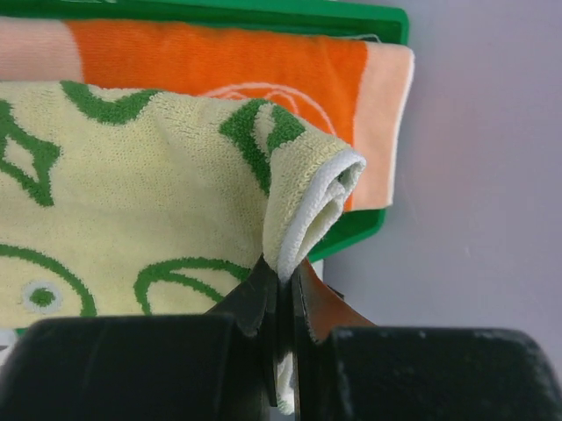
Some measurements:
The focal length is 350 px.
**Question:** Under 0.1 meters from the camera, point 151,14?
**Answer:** No.

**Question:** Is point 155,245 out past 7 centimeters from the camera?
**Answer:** Yes.

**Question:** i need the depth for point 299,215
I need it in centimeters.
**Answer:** Somewhere near 11.0 centimeters.

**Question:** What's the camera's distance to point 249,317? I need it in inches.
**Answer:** Point 249,317 sits about 3.0 inches away.

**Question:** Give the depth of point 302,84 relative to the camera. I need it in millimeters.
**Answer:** 294 millimeters, roughly.

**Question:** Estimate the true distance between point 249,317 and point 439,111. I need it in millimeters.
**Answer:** About 341 millimeters apart.

